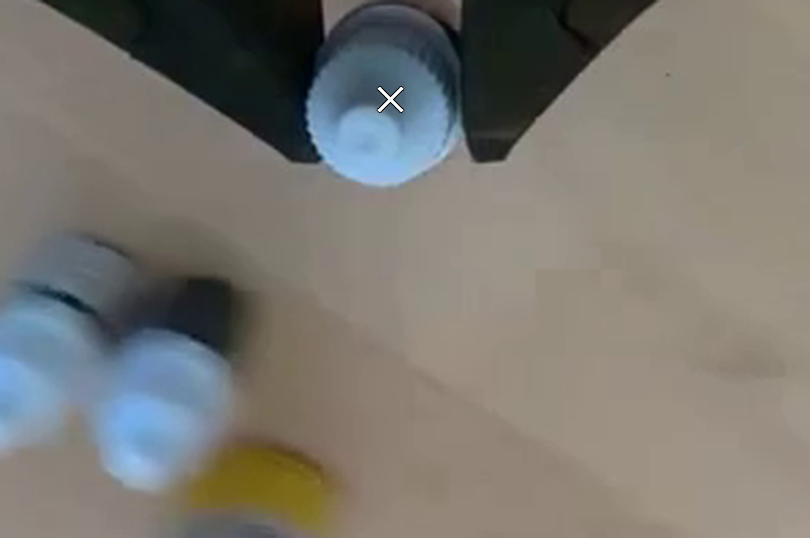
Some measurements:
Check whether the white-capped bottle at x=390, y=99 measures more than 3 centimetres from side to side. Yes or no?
No
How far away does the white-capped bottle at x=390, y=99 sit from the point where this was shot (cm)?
8.4 centimetres
